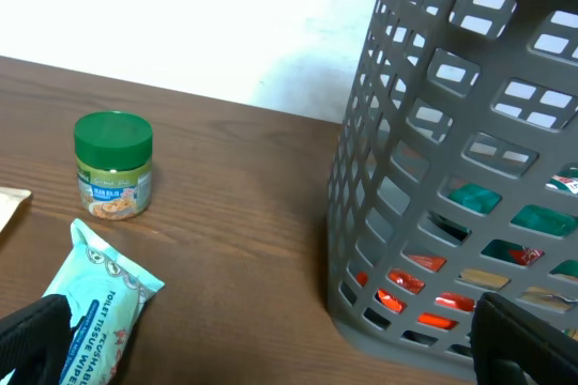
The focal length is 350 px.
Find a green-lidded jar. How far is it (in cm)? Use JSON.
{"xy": [112, 134], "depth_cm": 29.6}
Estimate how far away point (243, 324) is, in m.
0.273
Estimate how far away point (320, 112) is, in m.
0.615
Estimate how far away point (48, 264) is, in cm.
28.0
